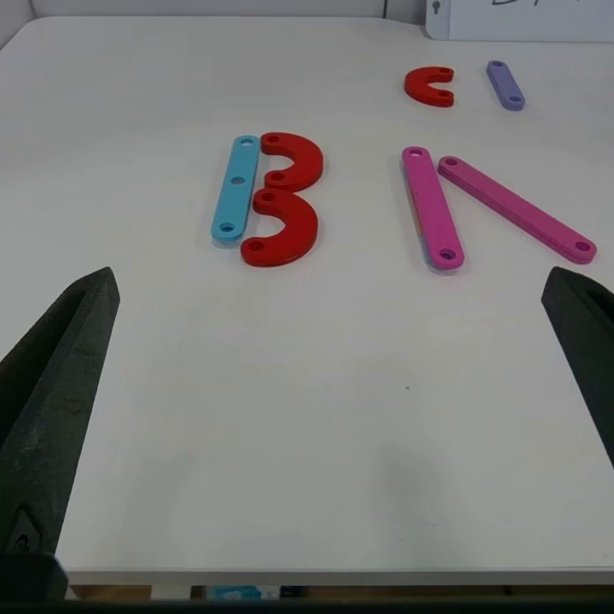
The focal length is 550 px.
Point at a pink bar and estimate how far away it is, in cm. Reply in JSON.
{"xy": [563, 240], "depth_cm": 32.6}
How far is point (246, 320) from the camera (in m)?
0.294
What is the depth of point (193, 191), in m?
0.372
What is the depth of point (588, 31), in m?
0.540
